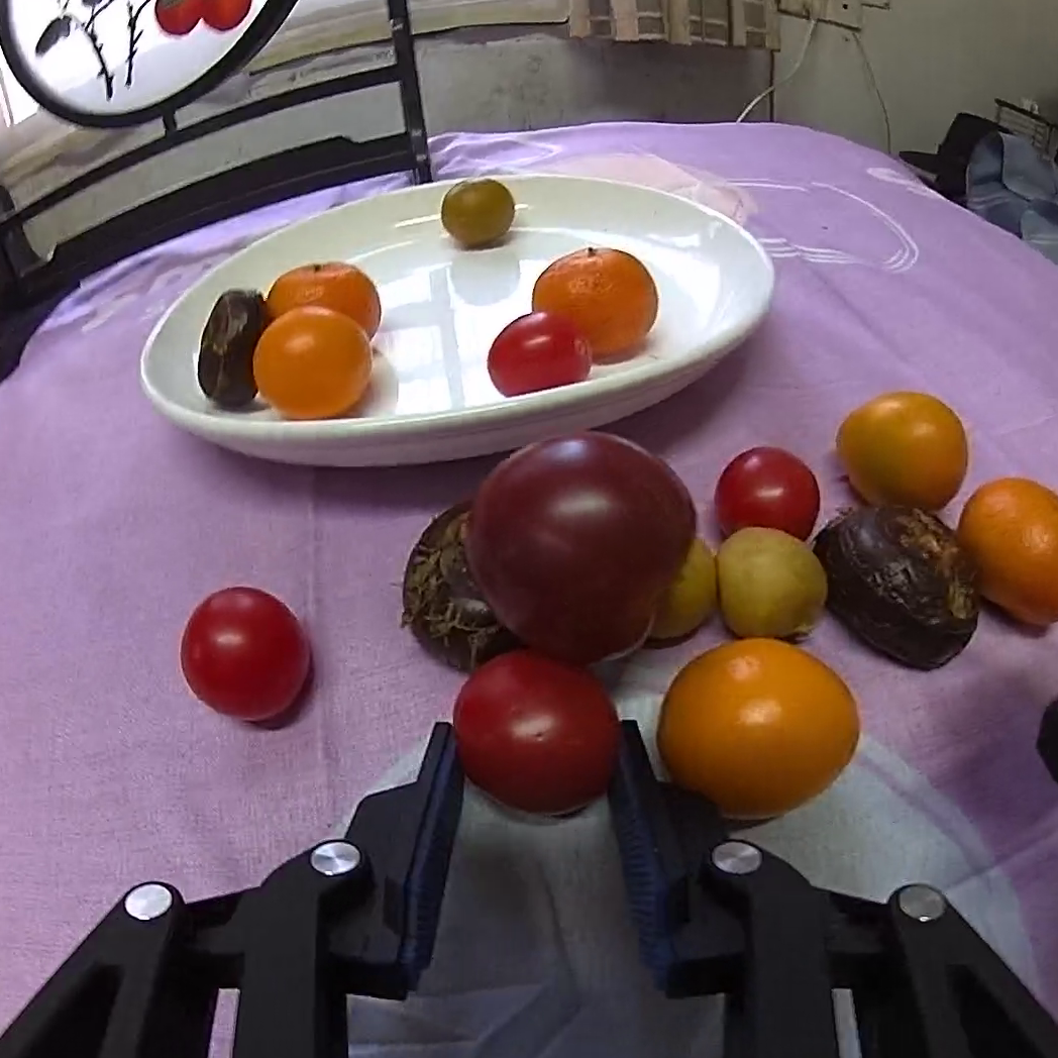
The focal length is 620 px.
Hey, how wide's the red tomato at column 535, row 731? Tell me briefly. -> Probably around 31 mm.
Hey, which is nearer the camera, the white oval plate or the red tomato at column 535, row 731? Tell me briefly. -> Should be the red tomato.
Please compare the orange and the lone tomato at column 245, row 653 and say which is nearer to the camera. Tell me briefly. -> The orange is nearer.
camera to the big dark plum distance pls
Tell me briefly. -> Around 98 mm.
